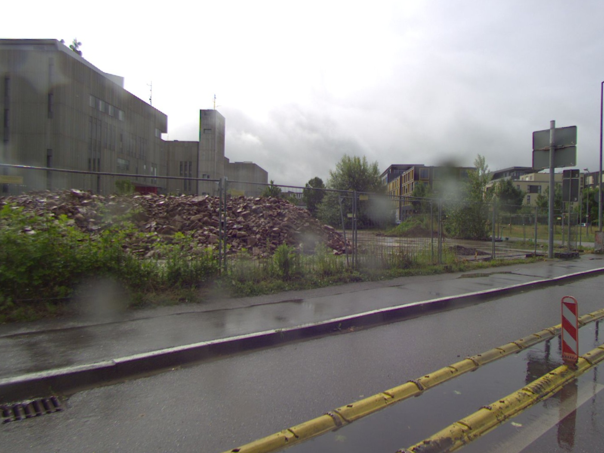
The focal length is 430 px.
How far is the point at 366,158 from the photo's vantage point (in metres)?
49.4

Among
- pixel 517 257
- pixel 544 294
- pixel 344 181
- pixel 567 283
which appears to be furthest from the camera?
pixel 344 181

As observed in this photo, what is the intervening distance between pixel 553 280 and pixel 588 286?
81 centimetres

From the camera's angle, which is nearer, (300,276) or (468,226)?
(300,276)

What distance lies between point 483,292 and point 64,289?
7590 mm

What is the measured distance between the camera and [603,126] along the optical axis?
66.6 feet

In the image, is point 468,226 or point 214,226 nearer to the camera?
point 214,226

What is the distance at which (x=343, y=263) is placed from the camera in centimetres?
976

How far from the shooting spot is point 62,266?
660 cm

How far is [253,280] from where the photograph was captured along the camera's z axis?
8.25m

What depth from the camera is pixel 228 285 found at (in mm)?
7660

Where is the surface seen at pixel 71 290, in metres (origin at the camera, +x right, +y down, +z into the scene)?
(-3.40, 0.91, 6.49)

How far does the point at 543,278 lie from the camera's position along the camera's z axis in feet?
35.4

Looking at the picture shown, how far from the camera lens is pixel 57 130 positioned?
62.4 m

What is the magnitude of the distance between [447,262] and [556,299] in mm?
3968

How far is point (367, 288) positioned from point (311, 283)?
115 cm

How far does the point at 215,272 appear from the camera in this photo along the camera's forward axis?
7925 millimetres

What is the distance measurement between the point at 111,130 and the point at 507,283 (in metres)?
78.7

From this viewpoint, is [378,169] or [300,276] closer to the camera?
[300,276]

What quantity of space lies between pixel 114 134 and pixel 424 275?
77.7m

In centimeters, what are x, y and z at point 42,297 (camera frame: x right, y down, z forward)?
(-369, 97, 629)

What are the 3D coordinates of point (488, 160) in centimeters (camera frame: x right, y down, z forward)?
(1455, -493, 3249)

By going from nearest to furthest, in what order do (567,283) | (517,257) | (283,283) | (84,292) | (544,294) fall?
(84,292), (283,283), (544,294), (567,283), (517,257)
